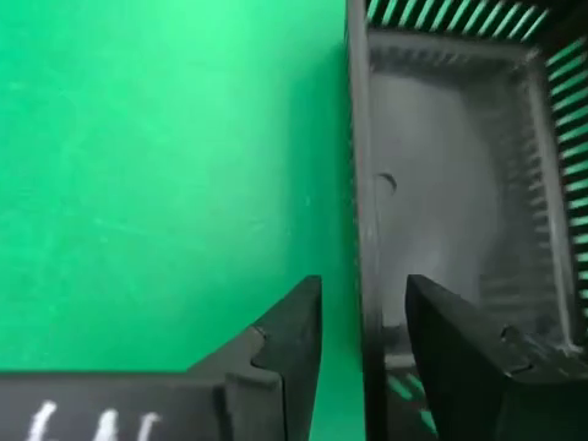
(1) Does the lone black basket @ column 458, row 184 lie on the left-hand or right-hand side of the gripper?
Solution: right
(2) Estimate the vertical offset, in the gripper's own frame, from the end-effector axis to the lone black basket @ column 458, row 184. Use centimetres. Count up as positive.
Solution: 1.5
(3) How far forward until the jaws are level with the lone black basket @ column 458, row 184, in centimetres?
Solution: 5.4
